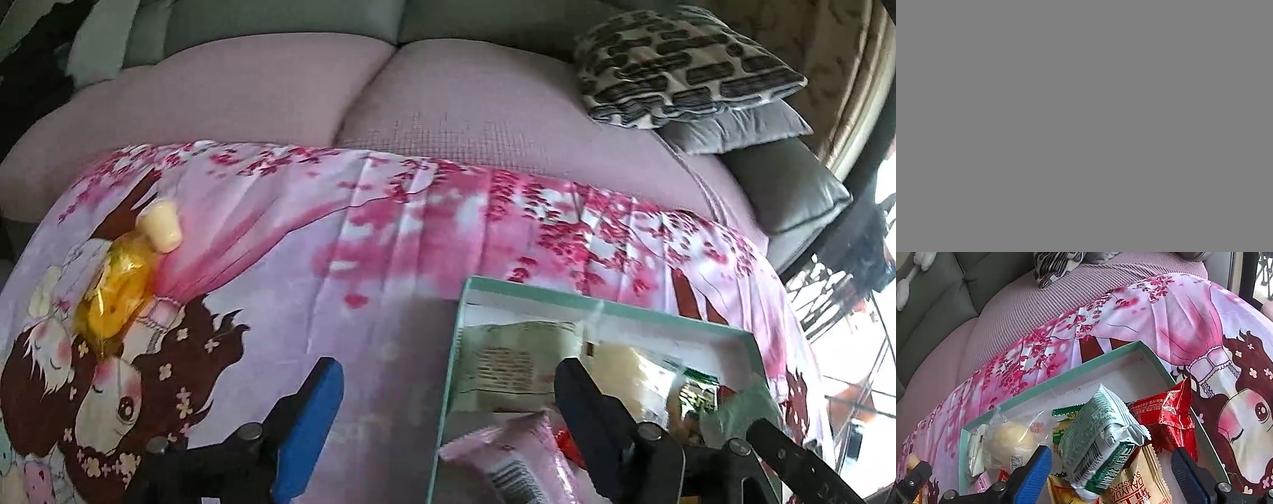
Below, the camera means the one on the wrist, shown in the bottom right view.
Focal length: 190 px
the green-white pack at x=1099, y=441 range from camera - 12 cm
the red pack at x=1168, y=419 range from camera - 13 cm
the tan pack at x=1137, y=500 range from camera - 12 cm
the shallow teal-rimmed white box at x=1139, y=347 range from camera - 21 cm
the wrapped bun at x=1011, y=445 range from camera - 17 cm
